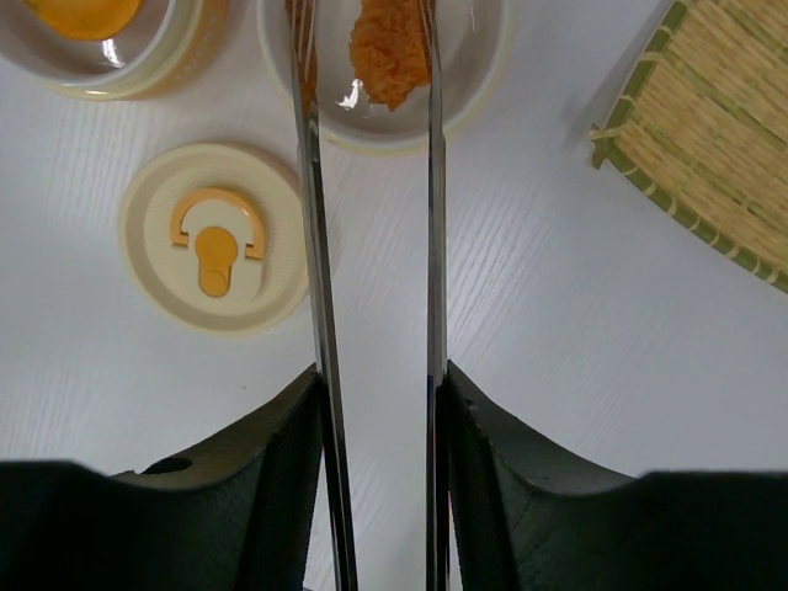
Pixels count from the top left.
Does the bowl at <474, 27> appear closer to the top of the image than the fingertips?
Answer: Yes.
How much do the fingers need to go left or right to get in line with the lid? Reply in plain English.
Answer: Roughly 10.1 cm left for the lid.
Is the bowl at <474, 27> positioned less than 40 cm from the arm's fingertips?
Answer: yes
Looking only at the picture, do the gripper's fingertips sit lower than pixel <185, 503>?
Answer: No.
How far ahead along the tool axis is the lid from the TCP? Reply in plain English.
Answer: Something like 13.1 cm.
